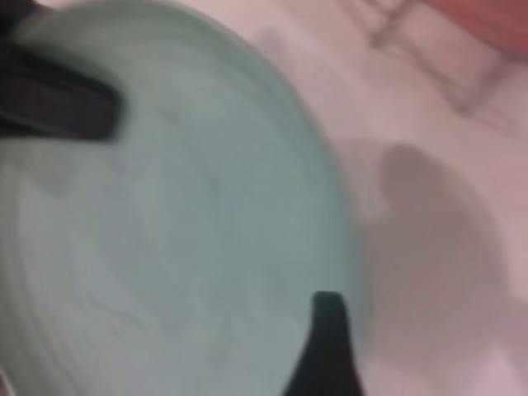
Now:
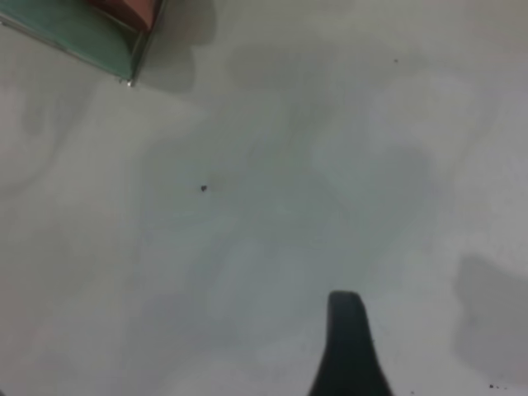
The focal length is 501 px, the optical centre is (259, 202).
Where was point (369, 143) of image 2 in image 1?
out of view
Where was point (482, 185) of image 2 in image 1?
out of view
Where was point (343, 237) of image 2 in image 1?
out of view
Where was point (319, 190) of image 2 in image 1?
out of view
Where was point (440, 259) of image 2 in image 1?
out of view
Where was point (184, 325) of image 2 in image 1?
out of view
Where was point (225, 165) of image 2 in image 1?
out of view
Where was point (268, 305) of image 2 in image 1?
out of view
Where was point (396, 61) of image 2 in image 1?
out of view
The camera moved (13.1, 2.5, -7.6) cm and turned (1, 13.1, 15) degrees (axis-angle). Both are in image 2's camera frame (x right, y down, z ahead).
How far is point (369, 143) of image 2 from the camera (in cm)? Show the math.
In image 1: out of view, so can't triangulate
Depth ≈ 29.6 cm
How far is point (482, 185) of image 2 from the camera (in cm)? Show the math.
In image 1: out of view, so can't triangulate
Depth ≈ 26.7 cm
